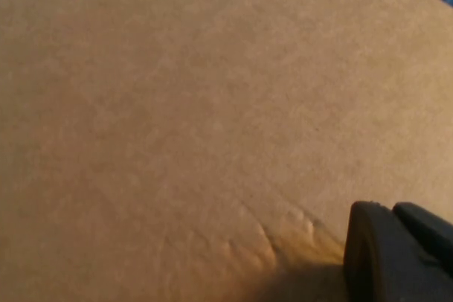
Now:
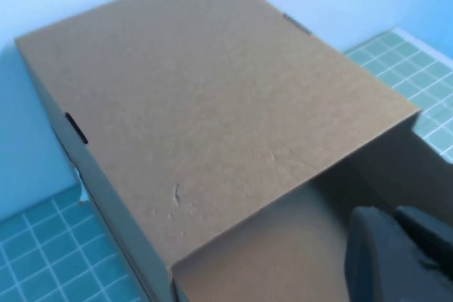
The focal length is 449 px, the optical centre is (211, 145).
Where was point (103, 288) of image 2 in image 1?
out of view
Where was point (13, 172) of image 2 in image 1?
out of view
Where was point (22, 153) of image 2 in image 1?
out of view
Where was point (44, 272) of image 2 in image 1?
out of view
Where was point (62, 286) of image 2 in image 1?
out of view
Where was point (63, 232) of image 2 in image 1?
out of view
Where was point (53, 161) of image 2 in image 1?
out of view
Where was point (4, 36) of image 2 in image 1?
out of view
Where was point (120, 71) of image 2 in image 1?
out of view
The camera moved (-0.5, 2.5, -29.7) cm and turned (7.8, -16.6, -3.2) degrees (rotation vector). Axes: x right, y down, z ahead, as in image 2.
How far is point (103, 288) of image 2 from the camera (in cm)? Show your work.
In image 1: out of view, so can't triangulate
Estimated depth ≈ 61.9 cm
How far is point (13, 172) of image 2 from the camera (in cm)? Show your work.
In image 1: out of view, so can't triangulate
Estimated depth ≈ 62.6 cm
